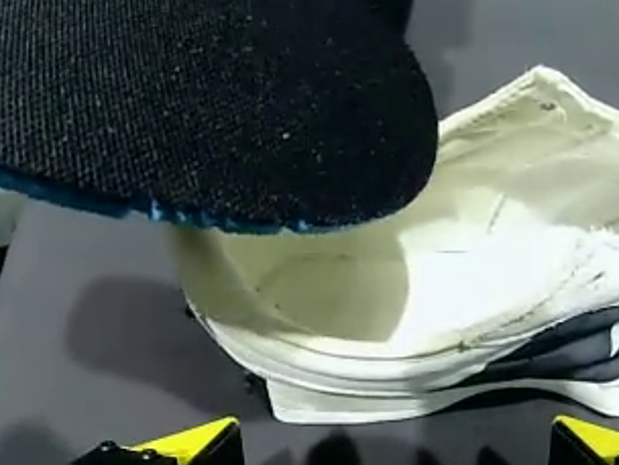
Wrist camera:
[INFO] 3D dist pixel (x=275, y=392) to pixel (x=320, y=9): 0.15 metres
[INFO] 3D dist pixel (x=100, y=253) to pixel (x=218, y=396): 0.13 metres
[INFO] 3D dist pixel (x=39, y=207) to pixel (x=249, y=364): 0.29 metres
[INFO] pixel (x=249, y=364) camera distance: 0.13 metres
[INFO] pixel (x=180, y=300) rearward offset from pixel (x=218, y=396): 0.03 metres
